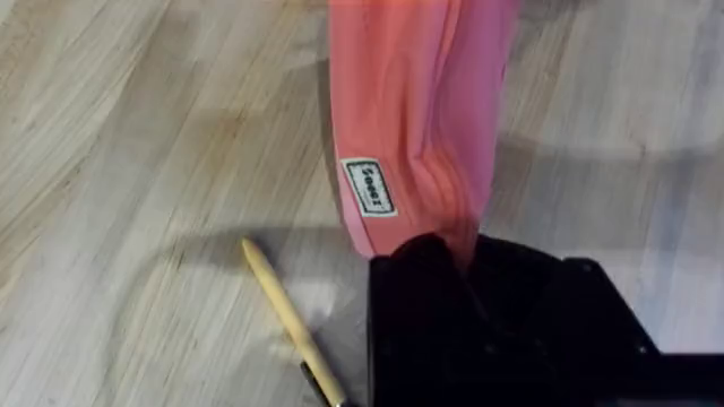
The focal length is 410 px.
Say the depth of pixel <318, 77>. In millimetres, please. 284 mm
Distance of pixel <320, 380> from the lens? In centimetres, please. 24.0 cm
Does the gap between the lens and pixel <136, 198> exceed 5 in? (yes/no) Yes
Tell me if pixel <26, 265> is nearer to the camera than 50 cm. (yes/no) Yes
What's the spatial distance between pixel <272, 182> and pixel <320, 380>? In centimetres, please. 12.5 cm
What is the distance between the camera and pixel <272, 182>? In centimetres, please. 26.8 cm
